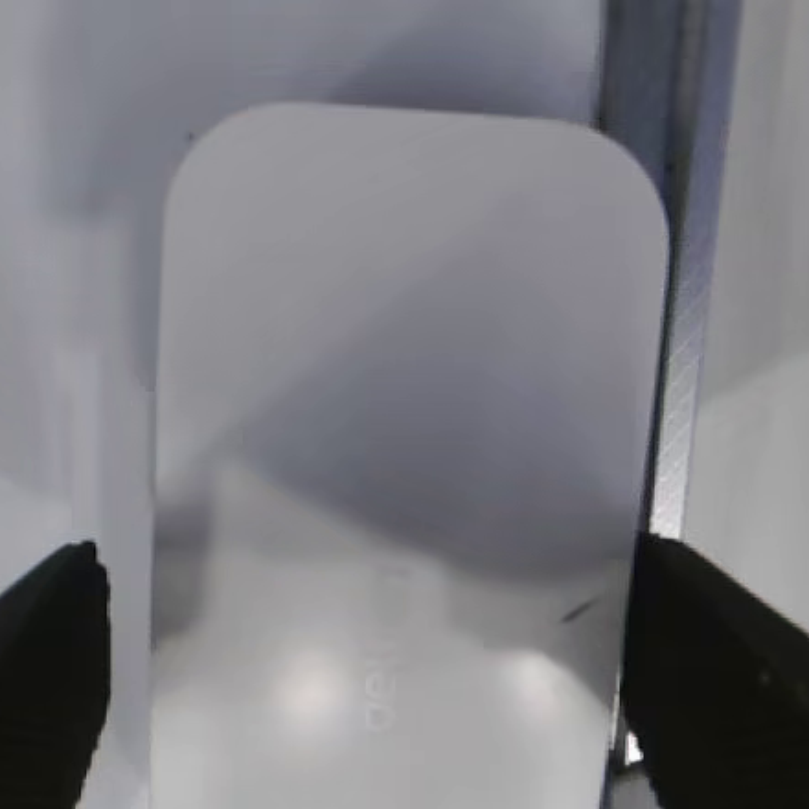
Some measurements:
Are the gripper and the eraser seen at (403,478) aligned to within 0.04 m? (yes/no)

Yes

